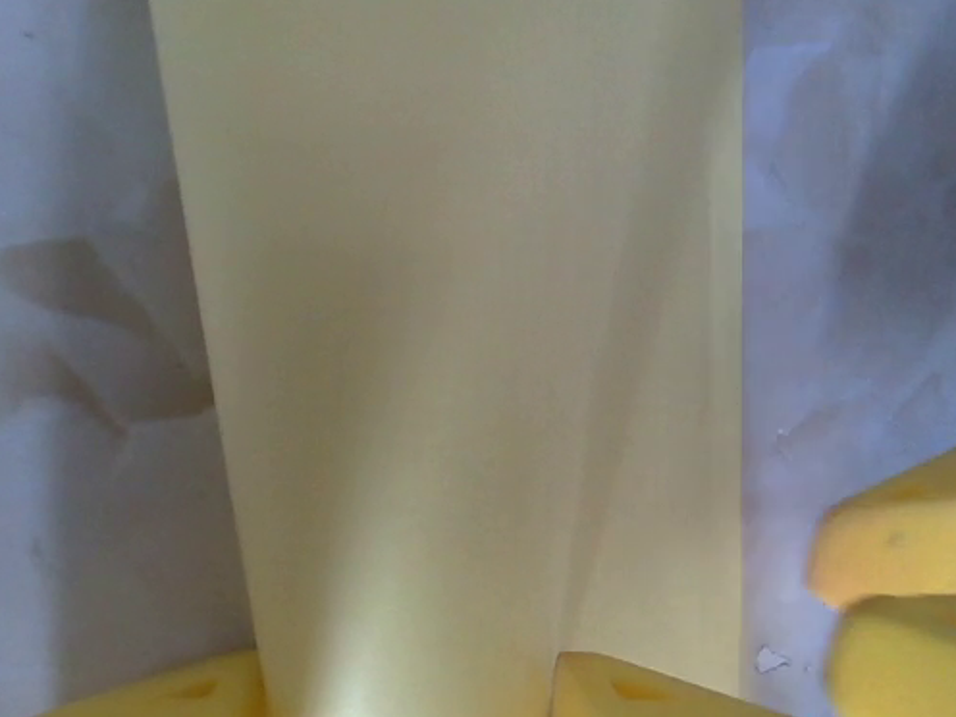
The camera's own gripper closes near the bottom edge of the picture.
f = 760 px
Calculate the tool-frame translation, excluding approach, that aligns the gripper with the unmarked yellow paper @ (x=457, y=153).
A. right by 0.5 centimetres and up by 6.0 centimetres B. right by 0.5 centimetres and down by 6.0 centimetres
A
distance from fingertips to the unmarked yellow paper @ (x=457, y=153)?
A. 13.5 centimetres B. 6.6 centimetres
B
